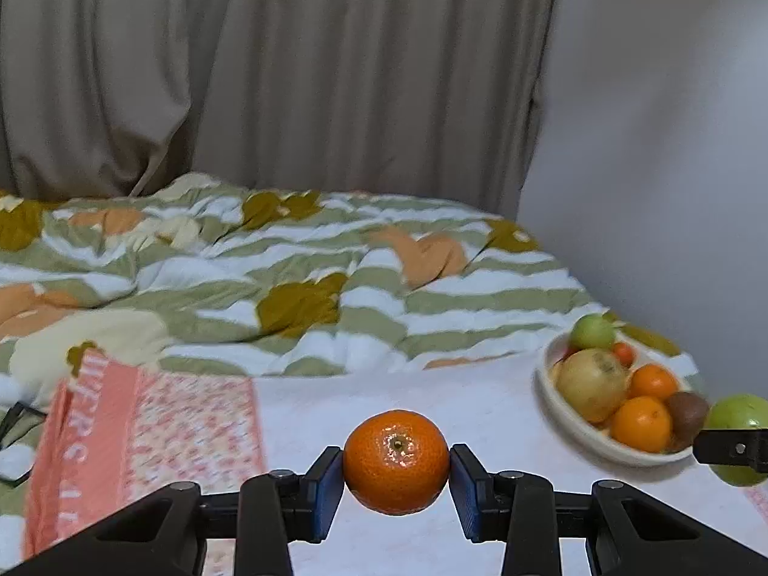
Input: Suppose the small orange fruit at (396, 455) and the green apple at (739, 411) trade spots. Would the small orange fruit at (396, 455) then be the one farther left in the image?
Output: no
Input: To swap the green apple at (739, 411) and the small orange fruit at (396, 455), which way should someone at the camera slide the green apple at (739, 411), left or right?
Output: left
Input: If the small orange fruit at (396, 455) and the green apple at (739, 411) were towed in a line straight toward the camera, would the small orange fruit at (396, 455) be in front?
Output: yes
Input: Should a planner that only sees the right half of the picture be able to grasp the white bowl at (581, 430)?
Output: yes
